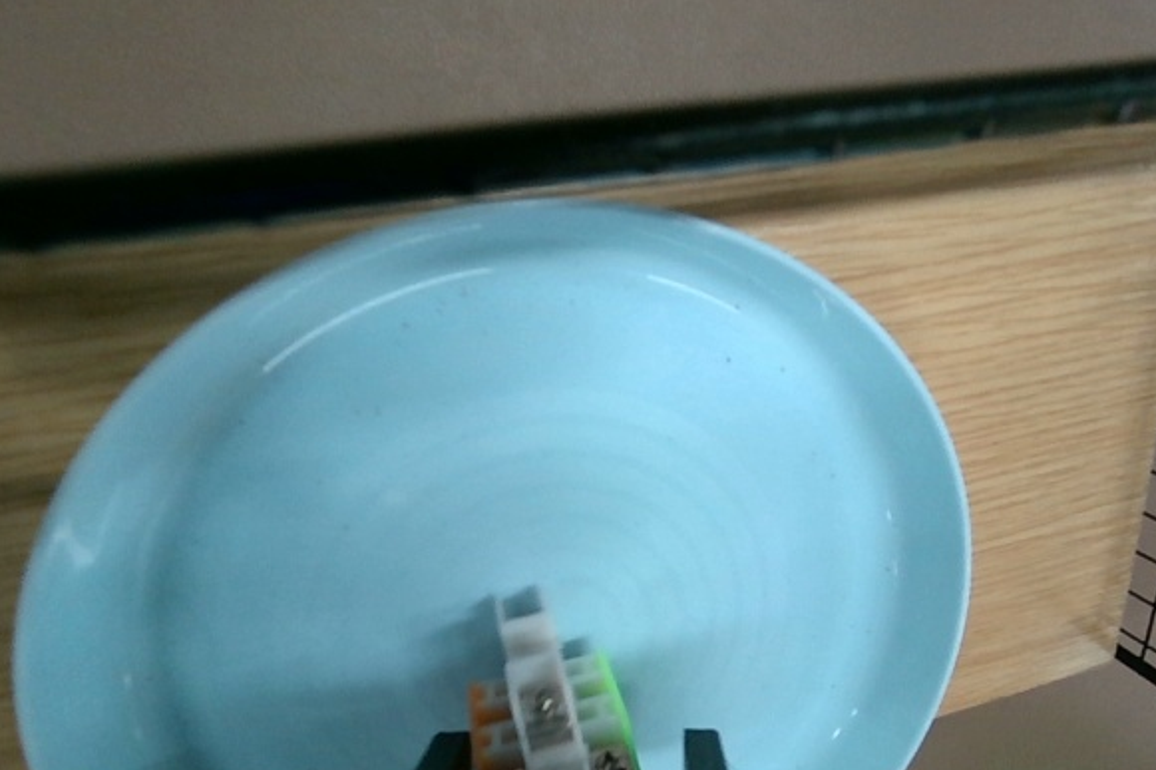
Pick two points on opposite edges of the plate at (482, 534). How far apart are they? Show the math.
Physical size ≈ 18.6 cm
Edge pixels: (44, 519), (965, 607)
Size in the image = √((965 − 44)² + (607 − 519)²) = 925 px
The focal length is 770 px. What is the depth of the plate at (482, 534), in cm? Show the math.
Distance from the camera = focal length × physical size / size in the image = 770 × 18.6 / 925 = 15.5 cm
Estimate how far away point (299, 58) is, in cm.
25.6
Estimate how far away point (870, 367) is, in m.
0.160
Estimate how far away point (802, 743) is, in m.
0.198
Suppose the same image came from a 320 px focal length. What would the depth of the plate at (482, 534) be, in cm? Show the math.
Distance from the camera = focal length × physical size / size in the image = 320 × 18.6 / 925 = 6.4 cm
